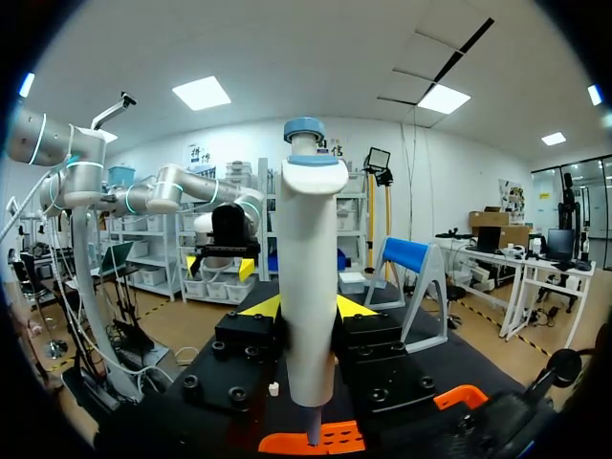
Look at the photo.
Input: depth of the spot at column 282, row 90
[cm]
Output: 202.8
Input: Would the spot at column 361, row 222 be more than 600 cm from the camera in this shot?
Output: no
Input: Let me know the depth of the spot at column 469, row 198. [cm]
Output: 270.9
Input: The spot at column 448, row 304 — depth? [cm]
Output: 156.7
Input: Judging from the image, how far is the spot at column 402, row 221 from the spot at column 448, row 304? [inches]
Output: 55.6
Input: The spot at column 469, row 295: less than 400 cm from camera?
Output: yes
